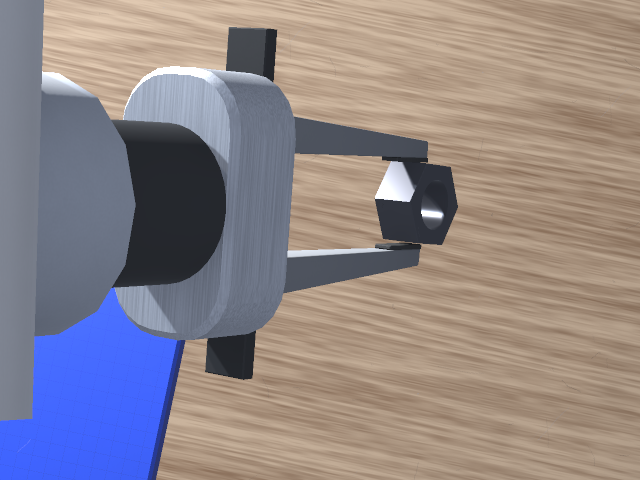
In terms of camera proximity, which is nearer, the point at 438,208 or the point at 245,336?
the point at 245,336

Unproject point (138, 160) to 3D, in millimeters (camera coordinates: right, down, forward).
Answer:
(-55, -24, 482)

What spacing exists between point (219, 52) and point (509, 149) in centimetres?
30.0

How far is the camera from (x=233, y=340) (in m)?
0.56

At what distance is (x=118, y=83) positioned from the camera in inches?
62.04

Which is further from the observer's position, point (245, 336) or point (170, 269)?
point (245, 336)

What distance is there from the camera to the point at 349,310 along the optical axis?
5.106 feet

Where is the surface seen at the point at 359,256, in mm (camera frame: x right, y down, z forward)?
(15, 6, 609)

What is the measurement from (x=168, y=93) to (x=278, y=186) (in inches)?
1.87

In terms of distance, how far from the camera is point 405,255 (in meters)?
0.64

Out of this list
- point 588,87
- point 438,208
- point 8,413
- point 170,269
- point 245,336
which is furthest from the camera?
point 588,87

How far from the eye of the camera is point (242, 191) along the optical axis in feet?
1.69

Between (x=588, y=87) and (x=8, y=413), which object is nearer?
(x=8, y=413)

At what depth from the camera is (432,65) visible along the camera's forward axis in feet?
5.17

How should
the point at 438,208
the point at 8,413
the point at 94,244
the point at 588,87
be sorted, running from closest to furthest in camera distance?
the point at 8,413 < the point at 94,244 < the point at 438,208 < the point at 588,87

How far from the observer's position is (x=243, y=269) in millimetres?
521

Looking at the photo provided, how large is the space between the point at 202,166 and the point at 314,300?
3.467 feet

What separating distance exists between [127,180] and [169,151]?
42 millimetres

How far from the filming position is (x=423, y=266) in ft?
5.12

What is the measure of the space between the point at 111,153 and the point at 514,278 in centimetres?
113.4

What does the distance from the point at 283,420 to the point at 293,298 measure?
11.8cm

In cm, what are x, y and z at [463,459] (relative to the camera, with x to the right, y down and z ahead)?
(13.8, 21.1, 154.4)

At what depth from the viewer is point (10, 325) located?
15.95 inches
